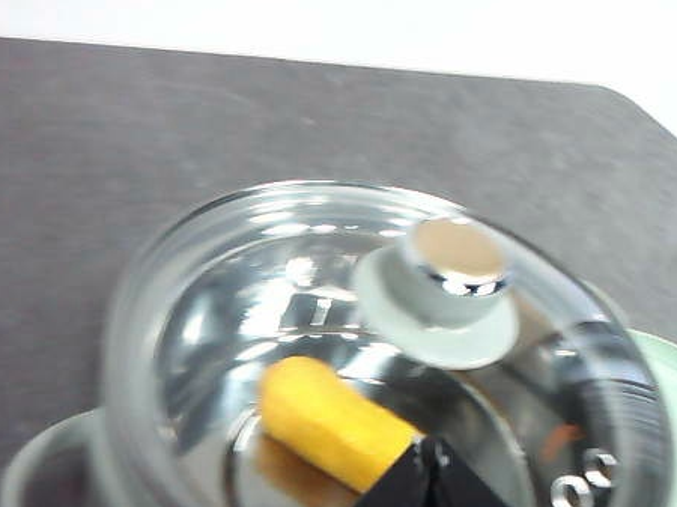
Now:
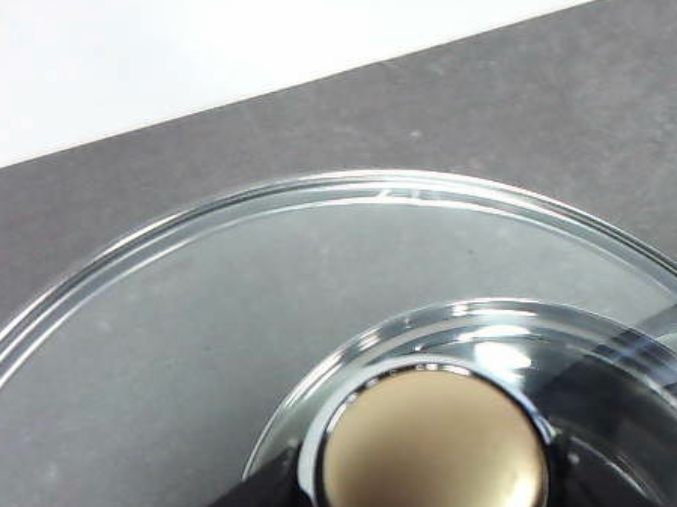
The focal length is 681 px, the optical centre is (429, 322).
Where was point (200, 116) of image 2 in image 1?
[85, 46]
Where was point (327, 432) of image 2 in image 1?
moved
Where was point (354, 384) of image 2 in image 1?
moved
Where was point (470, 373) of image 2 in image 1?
moved
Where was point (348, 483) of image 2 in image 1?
moved
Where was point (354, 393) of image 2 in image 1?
moved
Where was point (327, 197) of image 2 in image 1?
moved
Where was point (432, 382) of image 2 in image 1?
moved
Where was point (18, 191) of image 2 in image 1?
out of view
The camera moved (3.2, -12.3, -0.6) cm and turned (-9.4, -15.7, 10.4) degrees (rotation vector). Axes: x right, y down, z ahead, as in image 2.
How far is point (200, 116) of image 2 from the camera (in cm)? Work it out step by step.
Same point in image 1: (85, 46)
Lens distortion: small
With the camera's turn undone = (85, 46) rotated by (9.4, 15.7, -10.4) degrees = (228, -6)
Shift in y = -6 - 116 = -122 px
Pixels from centre = -6 - 322 = -328 px
Depth = (focal length · move down - pixels from centre · move ahead) / shift = (681 · (-12.3) - (-328) · (-0.6)) / (-122) = (-8376.3 - 196.8) / (-122) = -8573.1 / (-122) = 70.3 cm
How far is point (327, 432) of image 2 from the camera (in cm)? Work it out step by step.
Same point in image 1: it moved, so can't triangulate
Estimated depth ≈ 10.6 cm
